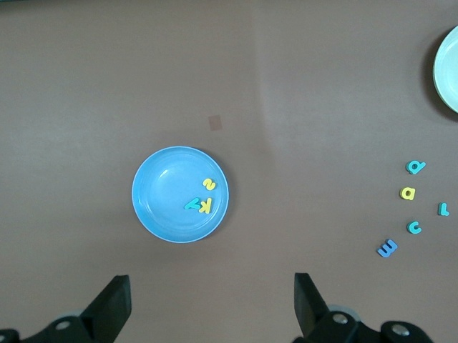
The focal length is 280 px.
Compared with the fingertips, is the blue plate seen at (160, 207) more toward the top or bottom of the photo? The blue plate seen at (160, 207) is closer to the top edge than the fingertips.
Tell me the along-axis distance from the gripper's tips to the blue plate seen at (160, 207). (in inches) Approx. 16.5 in.
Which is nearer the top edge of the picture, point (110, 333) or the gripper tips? The gripper tips are closer to the top edge than point (110, 333).
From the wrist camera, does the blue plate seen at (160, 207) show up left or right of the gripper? Left for the blue plate seen at (160, 207).
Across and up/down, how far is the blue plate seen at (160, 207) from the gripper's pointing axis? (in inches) Go 5.5 in to the left and 1.7 in down.
